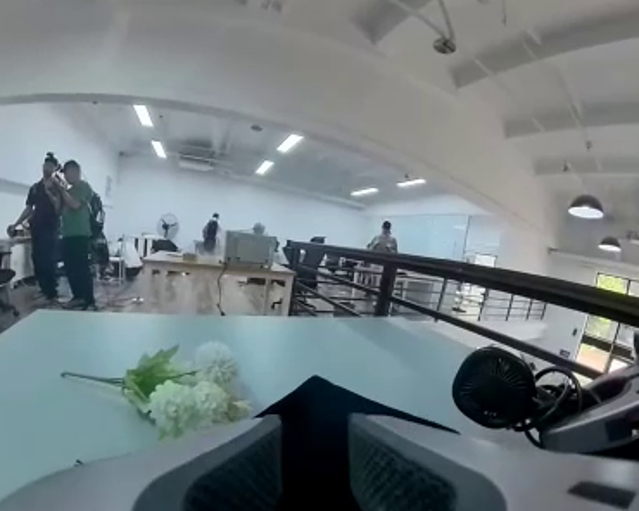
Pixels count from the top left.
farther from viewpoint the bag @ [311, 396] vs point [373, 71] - Point [373, 71]
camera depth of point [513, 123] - 3.7 m
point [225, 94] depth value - 2.2 m
